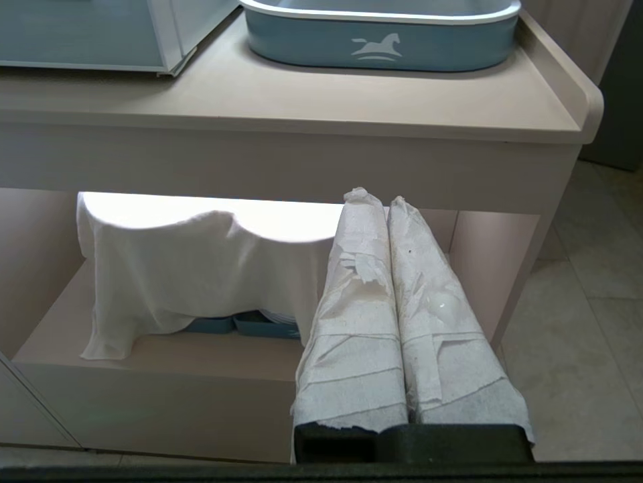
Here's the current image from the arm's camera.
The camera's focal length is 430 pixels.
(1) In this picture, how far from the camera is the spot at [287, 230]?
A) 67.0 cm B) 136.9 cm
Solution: A
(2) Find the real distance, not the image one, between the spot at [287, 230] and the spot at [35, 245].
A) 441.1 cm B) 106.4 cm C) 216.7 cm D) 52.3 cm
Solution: D
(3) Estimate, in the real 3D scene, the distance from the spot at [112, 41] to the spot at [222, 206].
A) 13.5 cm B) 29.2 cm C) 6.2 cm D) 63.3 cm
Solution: B
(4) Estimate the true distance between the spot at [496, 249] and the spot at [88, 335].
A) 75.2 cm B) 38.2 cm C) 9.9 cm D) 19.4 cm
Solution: A
